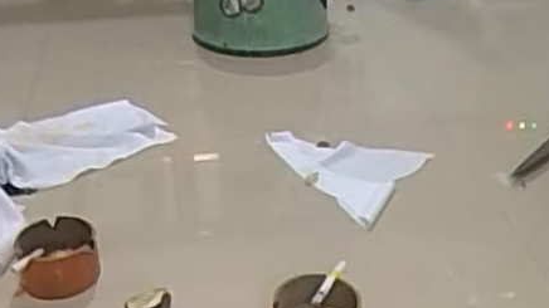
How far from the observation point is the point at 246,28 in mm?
1497

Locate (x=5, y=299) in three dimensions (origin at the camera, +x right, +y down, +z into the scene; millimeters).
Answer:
(-282, 153, 875)

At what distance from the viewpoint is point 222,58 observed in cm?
152.9

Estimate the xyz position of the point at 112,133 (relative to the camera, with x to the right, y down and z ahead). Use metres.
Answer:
(-0.231, -0.029, 1.184)

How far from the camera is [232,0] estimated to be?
1.449 metres

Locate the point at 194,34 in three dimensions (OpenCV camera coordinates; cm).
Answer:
(-15.1, -22.6, 155.8)

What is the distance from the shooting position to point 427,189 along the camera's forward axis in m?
1.092

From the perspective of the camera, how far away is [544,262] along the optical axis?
924mm

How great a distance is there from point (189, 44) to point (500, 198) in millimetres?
753

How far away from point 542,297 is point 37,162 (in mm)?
667

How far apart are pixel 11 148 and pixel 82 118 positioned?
5.02 inches

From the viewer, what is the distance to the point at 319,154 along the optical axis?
1.158 m

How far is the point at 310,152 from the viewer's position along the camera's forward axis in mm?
1179

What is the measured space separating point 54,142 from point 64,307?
1.222 ft

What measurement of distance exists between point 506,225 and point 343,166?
0.232 meters

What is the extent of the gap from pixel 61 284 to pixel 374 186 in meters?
0.424

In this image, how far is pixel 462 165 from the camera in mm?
1101

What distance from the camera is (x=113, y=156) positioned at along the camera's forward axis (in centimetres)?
113.4
